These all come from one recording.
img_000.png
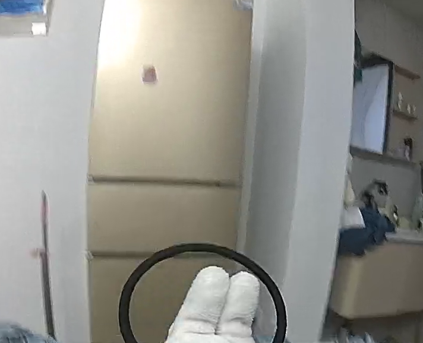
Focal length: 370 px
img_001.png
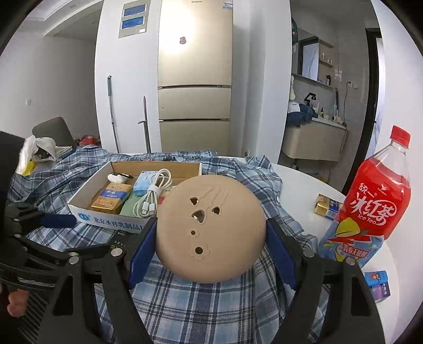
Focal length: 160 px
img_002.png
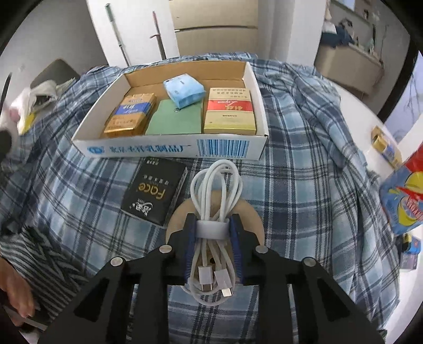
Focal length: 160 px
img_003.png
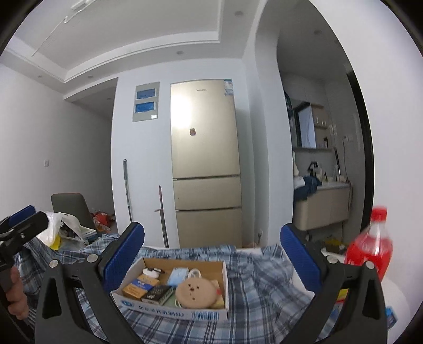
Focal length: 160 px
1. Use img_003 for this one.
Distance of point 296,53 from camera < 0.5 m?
nope
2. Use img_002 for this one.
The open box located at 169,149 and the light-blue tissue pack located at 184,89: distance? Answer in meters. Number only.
0.10
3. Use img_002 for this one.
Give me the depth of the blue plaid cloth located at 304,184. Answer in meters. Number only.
0.16
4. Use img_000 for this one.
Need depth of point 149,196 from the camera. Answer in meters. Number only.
1.20
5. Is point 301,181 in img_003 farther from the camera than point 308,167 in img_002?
yep
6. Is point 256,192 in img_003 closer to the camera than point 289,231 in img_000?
nope
